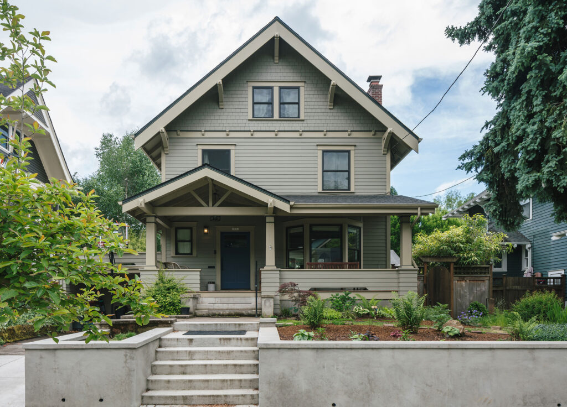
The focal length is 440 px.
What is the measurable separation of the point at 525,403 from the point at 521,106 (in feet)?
26.1

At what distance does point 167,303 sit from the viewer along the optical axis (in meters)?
11.2

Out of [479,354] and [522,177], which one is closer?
[479,354]

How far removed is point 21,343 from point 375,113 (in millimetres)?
12570

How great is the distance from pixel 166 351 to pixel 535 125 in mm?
10200

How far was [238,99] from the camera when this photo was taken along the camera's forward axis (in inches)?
596

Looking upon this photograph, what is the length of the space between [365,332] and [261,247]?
740 cm

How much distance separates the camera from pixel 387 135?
48.0 feet

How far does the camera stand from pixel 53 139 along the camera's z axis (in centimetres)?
1722

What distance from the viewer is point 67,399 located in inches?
264

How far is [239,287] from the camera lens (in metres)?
15.1

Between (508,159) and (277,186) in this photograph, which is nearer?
(508,159)

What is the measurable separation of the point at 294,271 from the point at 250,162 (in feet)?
14.2

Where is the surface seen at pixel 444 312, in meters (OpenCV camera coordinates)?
(3.65, 2.46, 9.91)

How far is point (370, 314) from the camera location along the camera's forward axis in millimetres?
11742

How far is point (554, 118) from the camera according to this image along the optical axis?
1076 cm

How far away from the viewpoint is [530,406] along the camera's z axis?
22.6ft

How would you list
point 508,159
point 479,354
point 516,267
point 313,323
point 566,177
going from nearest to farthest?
point 479,354 < point 313,323 < point 566,177 < point 508,159 < point 516,267

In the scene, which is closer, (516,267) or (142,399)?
(142,399)

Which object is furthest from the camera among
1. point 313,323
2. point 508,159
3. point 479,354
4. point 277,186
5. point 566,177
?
point 277,186

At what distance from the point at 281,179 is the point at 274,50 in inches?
173

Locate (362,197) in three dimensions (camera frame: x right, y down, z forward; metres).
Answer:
(2.64, -0.21, 14.53)

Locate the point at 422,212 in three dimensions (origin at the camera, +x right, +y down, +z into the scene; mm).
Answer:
(4117, 254, 12945)
